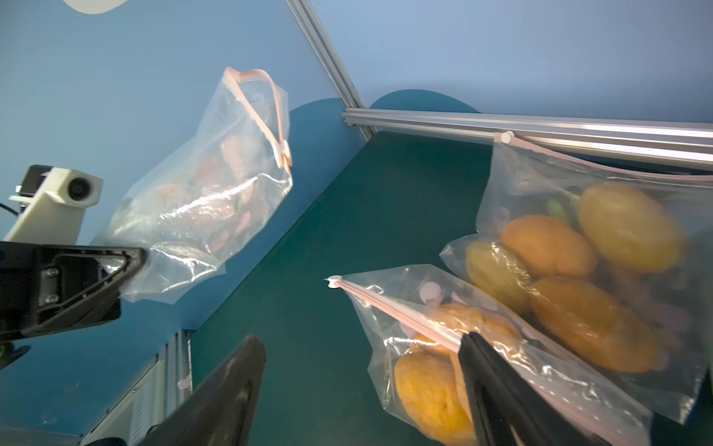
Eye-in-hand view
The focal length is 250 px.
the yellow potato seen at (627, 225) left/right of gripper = right
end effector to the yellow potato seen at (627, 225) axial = 13.8 cm
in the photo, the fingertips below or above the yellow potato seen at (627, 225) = below
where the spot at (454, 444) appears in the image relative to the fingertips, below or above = below
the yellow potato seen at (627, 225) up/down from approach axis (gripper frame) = 2.4 cm down
